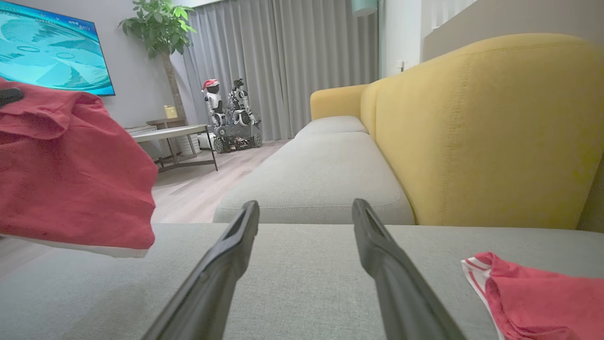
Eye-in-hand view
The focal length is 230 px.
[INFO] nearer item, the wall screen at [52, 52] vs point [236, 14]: The wall screen at [52, 52]
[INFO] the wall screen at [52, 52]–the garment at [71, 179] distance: 2.78 m
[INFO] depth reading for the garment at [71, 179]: 0.23 m
